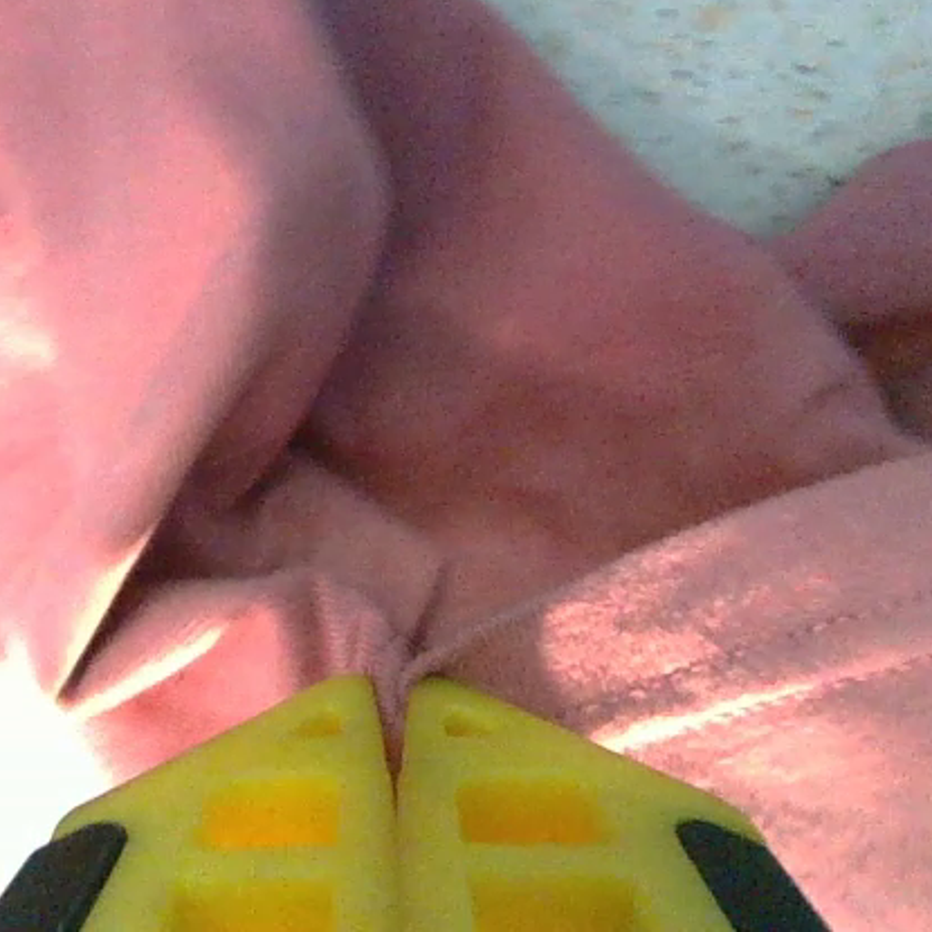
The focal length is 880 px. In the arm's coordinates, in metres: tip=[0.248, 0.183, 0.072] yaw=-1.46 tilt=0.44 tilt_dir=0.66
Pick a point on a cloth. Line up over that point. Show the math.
Cloth: at (174, 315)
Spot straight below the gripper: (482, 568)
Gap right in the image ~ -0.046 m
Gap up in the image ~ 0.045 m
Image right, in the arm's axes = (cos(yaw), sin(yaw)) = (cos(-1.46), sin(-1.46)) = (0.111, -0.994)
Image up, in the arm's axes = (-sin(yaw), cos(yaw)) = (0.994, 0.111)
Move = gap right * image right + gap up * image up = -0.046 * (0.111, -0.994) + 0.045 * (0.994, 0.111) = (0.040, 0.051) m
Goal = tip + move = (0.248, 0.183) + (0.040, 0.051) = (0.288, 0.234) m
Distance to move = sqrt(0.040**2 + 0.051**2) = 0.065 m
Already lined up (within 0.02 m)? 0.065 >= 0.02, so no
